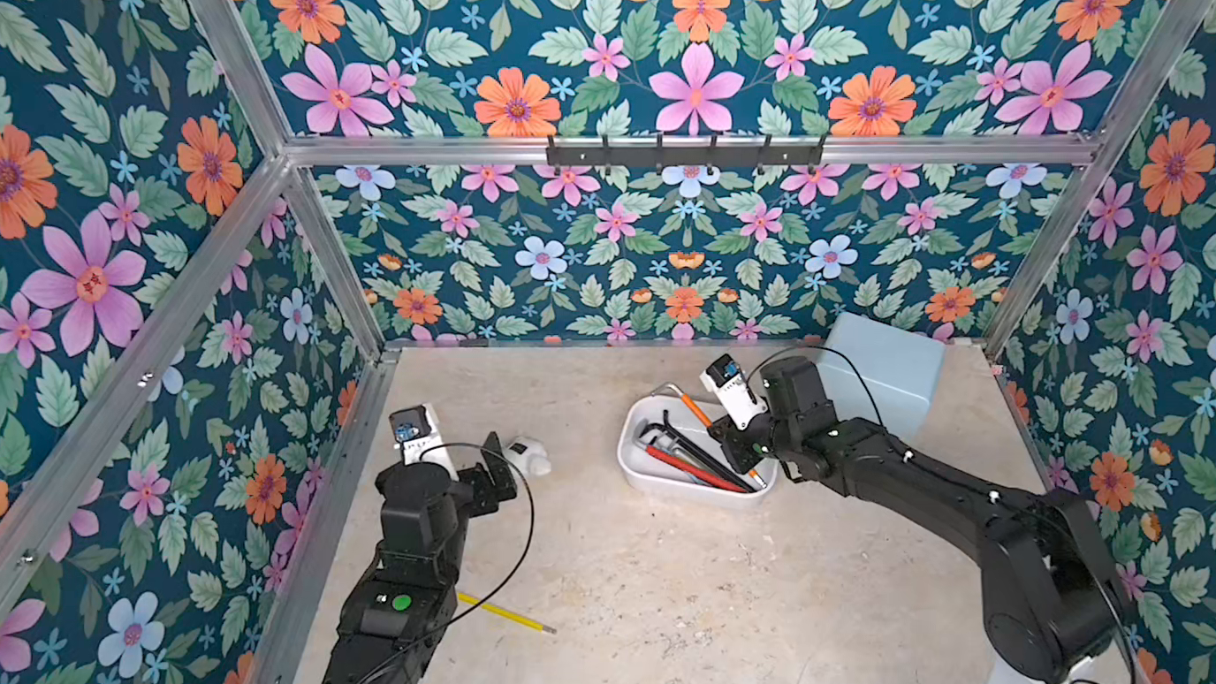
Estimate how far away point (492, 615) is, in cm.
89.7
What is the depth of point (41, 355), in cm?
60.4
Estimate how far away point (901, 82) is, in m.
0.89
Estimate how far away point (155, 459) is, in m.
0.75
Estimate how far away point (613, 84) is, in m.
0.89
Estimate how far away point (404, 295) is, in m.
1.17
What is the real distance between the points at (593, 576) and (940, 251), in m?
0.79
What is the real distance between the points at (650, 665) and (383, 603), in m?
0.42
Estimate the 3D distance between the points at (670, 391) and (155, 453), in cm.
63.8
